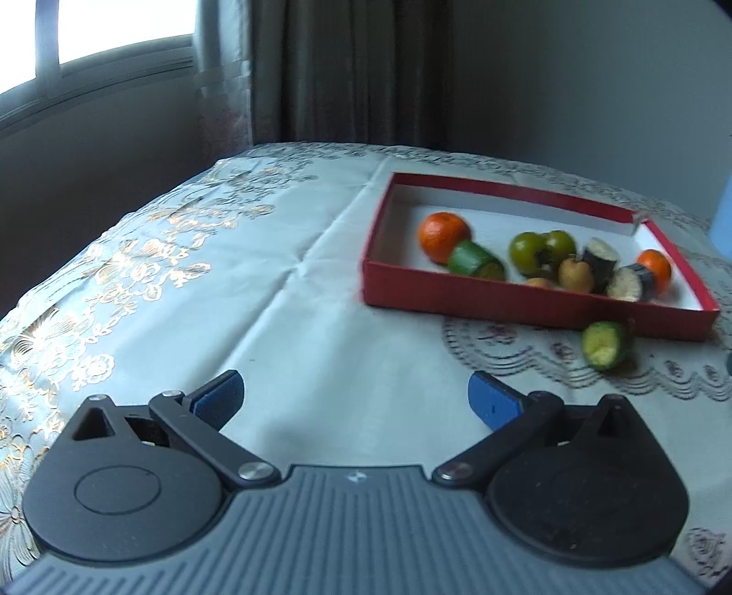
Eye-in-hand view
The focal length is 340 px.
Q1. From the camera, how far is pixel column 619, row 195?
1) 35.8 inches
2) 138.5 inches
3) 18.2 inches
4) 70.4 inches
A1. 3

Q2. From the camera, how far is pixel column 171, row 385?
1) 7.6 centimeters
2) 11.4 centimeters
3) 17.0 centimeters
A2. 3

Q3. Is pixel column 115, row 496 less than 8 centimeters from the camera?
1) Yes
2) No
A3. 1

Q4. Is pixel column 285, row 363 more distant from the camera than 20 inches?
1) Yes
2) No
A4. 2

